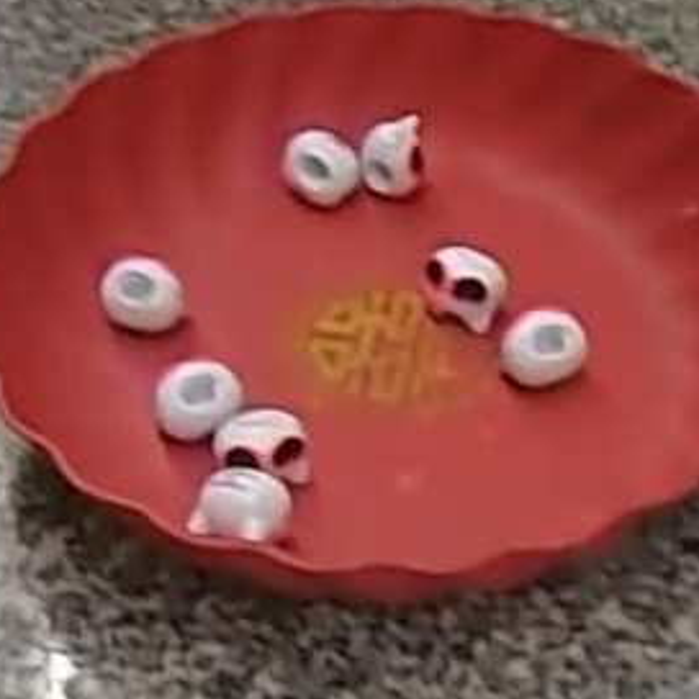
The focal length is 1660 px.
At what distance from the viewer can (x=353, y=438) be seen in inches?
20.16

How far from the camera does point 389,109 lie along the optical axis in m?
0.60

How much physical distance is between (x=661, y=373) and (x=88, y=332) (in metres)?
0.19

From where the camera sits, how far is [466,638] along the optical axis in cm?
45.5

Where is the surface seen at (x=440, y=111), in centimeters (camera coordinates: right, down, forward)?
(3.3, -8.6, 60.1)

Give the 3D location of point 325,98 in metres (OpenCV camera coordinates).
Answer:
(-0.009, -0.090, 0.599)

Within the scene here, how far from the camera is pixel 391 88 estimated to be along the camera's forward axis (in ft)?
1.97

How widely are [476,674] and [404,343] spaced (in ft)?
0.44

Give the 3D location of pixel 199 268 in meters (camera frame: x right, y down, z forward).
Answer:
(-0.053, -0.028, 0.586)

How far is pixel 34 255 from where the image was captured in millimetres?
537

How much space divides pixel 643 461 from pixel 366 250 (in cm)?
14.7

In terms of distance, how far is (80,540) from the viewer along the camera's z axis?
486mm

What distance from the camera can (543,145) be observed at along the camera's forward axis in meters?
0.60

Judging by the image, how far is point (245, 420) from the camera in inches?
19.53

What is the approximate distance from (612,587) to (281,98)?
227 mm

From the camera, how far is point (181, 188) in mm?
581

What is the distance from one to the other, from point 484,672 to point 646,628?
48mm
